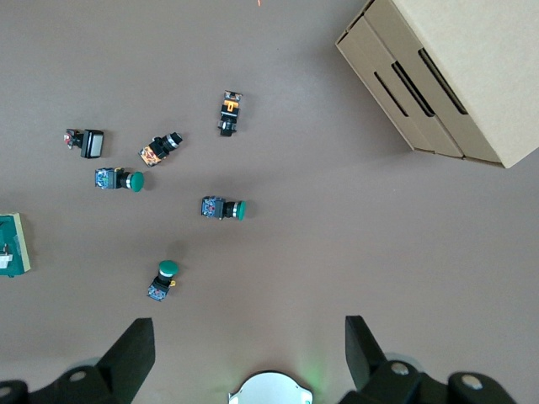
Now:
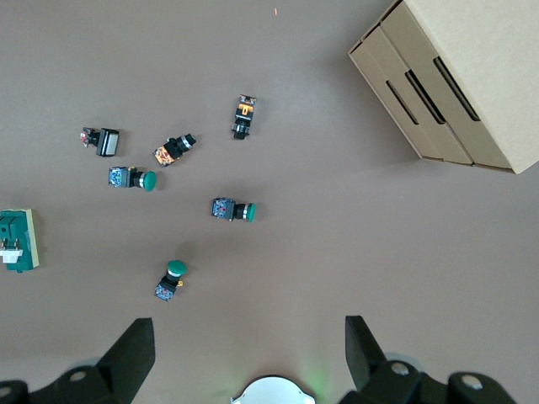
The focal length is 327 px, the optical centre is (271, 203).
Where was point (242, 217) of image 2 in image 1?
[232, 215]
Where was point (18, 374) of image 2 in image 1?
[15, 375]
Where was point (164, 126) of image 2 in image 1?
[149, 125]
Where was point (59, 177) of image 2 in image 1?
[45, 180]
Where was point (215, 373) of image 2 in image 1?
[211, 370]
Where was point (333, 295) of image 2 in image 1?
[328, 290]
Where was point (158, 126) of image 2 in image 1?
[143, 125]
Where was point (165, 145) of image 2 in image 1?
[150, 144]
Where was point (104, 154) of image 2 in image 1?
[89, 156]
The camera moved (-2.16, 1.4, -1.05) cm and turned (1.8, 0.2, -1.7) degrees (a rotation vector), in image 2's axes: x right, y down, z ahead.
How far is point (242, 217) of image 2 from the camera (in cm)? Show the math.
Match in image 1: (232, 215)
Lens distortion: small
With the camera's turn undone = (232, 215) rotated by (-1.8, -0.2, 1.7) degrees = (230, 224)
Shift in x = 230 - 242 = -12 px
Pixels from centre = 230 - 271 = -41 px
Depth = (focal length * move right - pixels from centre * move ahead) / shift = (327 * (-2.16) - (-41) * (-1.05)) / (-12) = (-706.32 - 43.05) / (-12) = -749.37 / (-12) = 62.4 cm
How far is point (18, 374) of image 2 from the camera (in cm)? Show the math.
Match in image 1: (15, 375)
Lens distortion: small
With the camera's turn undone = (15, 375) rotated by (-1.8, -0.2, 1.7) degrees = (4, 381)
Shift in x = 4 - 18 = -14 px
Pixels from centre = 4 - 271 = -267 px
Depth = (focal length * move right - pixels from centre * move ahead) / shift = (327 * (-2.16) - (-267) * (-1.05)) / (-14) = (-706.32 - 280.35) / (-14) = -986.67 / (-14) = 70.5 cm
